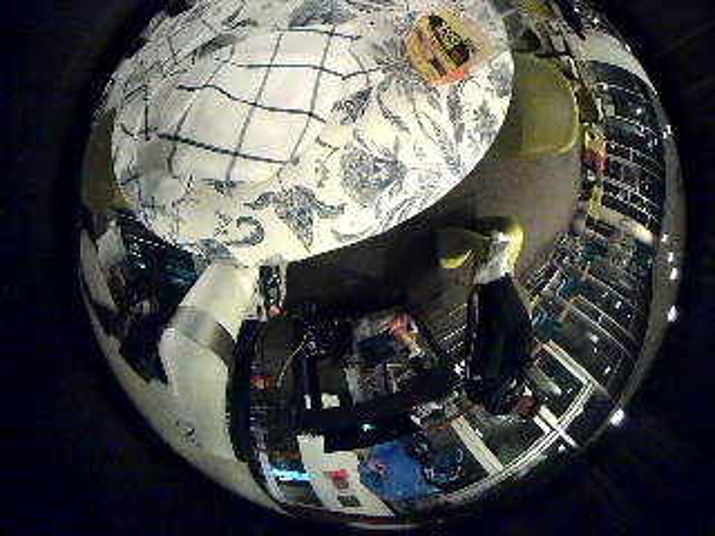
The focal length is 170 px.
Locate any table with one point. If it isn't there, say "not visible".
(447, 123)
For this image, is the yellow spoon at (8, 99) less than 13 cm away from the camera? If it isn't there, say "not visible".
not visible
